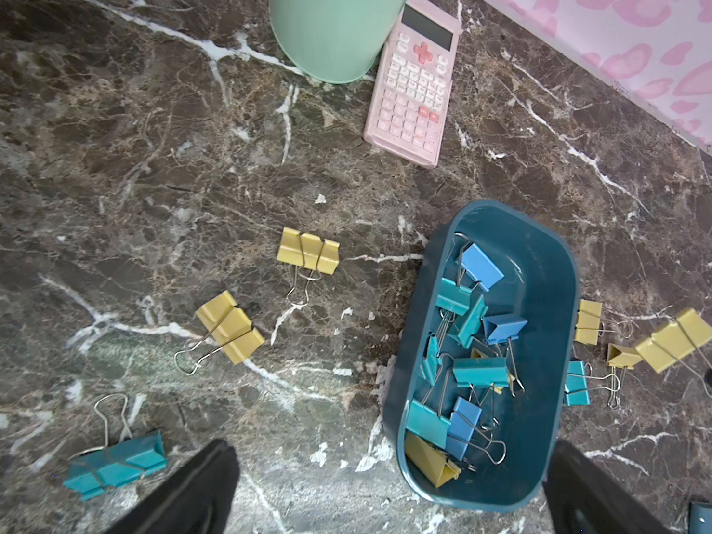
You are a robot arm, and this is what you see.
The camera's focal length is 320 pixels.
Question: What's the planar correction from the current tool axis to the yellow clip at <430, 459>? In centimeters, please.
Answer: Right: 3.5 cm, then down: 17.0 cm

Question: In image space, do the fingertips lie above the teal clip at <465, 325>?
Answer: No

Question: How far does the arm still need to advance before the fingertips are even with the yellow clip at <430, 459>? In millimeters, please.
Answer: 117 mm

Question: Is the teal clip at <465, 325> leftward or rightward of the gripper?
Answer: Right

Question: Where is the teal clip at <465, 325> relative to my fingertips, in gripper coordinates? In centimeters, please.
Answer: Right: 7.7 cm, then down: 10.3 cm, then forward: 20.6 cm

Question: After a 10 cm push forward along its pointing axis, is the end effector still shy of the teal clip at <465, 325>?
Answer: Yes

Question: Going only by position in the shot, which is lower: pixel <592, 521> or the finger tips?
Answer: Pixel <592, 521>

